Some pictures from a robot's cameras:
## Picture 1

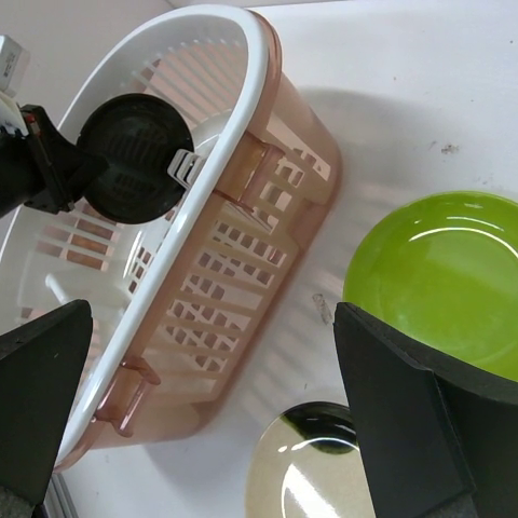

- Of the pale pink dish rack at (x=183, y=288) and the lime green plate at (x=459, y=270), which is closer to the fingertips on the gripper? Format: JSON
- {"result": "pale pink dish rack"}
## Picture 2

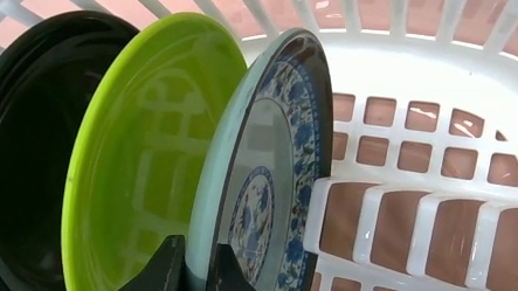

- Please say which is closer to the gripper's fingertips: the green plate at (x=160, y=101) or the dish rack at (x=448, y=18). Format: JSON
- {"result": "green plate"}
